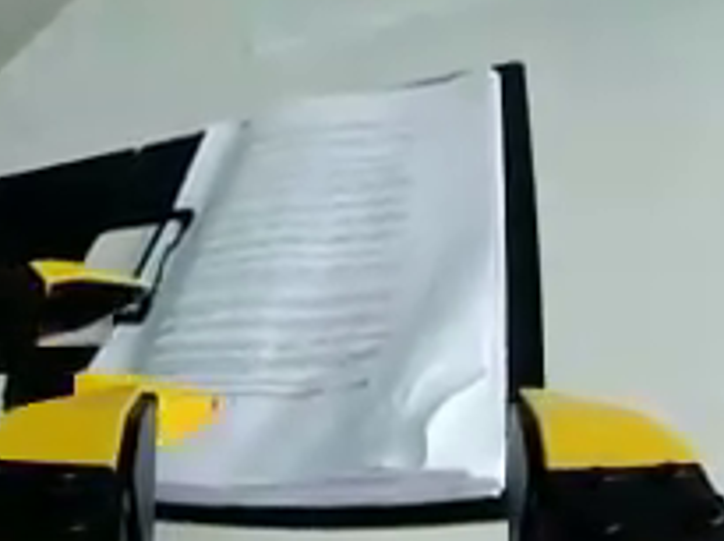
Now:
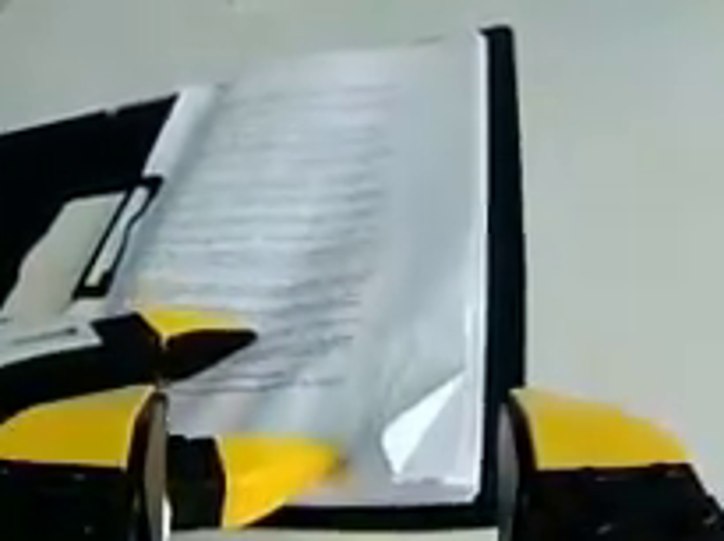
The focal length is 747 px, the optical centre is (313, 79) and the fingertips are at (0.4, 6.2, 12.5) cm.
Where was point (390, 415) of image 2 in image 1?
[412, 417]
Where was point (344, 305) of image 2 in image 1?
[369, 321]
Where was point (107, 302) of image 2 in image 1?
[146, 326]
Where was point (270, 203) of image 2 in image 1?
[295, 227]
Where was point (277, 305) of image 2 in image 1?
[305, 320]
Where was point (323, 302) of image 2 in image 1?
[349, 317]
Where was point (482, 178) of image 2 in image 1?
[498, 201]
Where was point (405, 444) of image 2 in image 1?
[427, 443]
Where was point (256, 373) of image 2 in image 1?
[286, 380]
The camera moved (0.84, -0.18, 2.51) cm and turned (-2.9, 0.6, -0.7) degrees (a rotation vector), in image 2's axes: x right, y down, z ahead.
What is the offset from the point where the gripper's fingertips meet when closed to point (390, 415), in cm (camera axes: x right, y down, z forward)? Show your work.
In image 1: (412, 417)
Lens distortion: too large to triangulate
Depth ≈ 23.8 cm
Right of the camera ≈ 2.6 cm
Down from the camera ≈ 11.6 cm
From the fingertips = (right, down, depth) - fingertips = (2.6, 11.6, 23.8) - (0.4, 6.2, 12.5) = (2.2, 5.4, 11.3) cm
Between the fingers? no
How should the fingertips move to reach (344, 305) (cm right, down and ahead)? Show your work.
In image 1: (369, 321)
Lens distortion: too large to triangulate
Depth ≈ 29.9 cm
Right of the camera ≈ 1.3 cm
Down from the camera ≈ 9.4 cm
From the fingertips = (right, down, depth) - fingertips = (1.3, 9.4, 29.9) - (0.4, 6.2, 12.5) = (0.9, 3.2, 17.4) cm
Between the fingers? no
